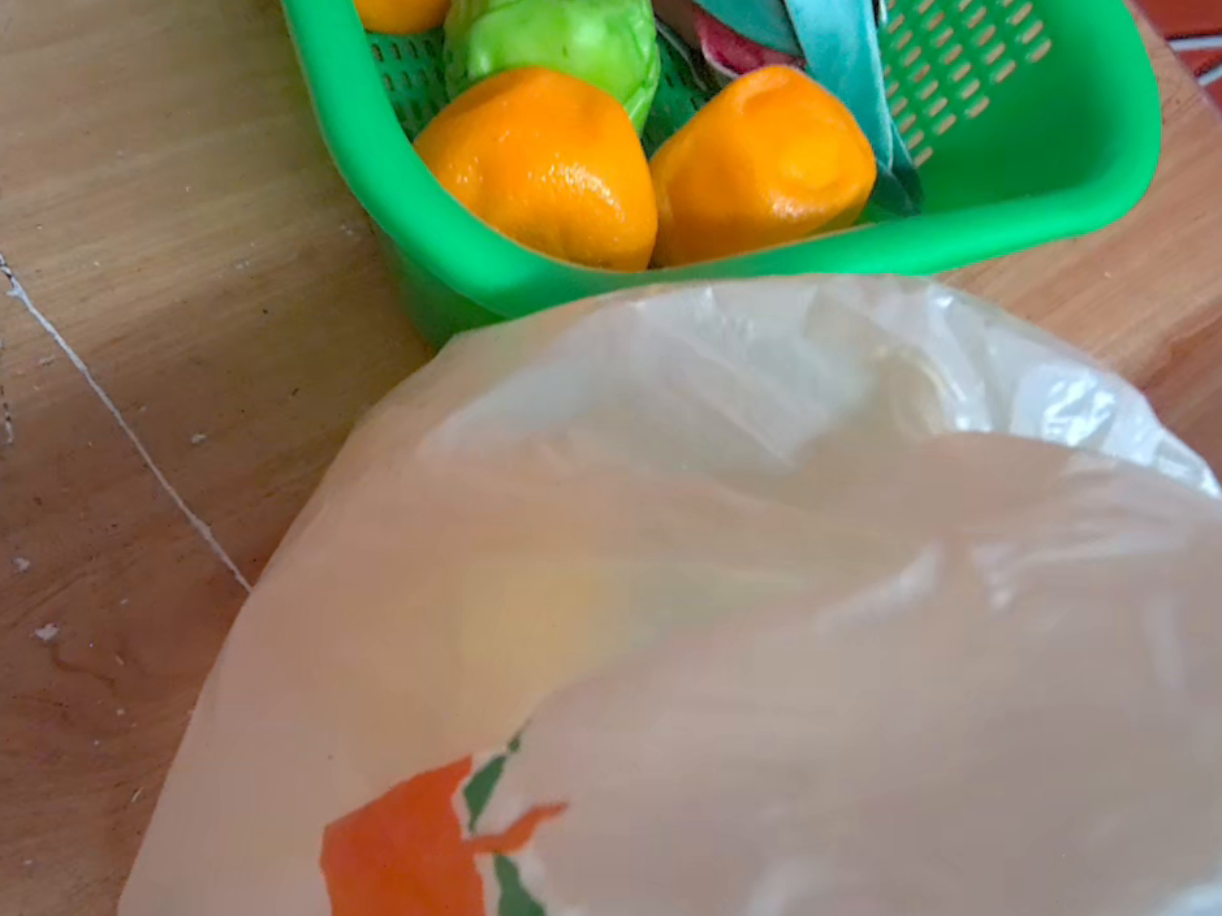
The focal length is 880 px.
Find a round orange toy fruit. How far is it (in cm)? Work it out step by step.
Location: (535, 150)
Edges: (438, 117), (654, 203)
Span in the image = √((654 − 438)² + (203 − 117)²) = 232 px
Physical span ≈ 6.2 cm
Depth = focal length × physical span ÷ span in the image = 880 × 6.2 ÷ 232 = 23.5 cm
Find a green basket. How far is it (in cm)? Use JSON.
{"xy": [1020, 80], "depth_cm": 29.8}
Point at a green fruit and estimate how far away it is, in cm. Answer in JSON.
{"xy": [552, 4], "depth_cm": 25.1}
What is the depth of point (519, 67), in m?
0.24
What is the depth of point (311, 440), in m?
0.26
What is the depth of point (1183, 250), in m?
0.42
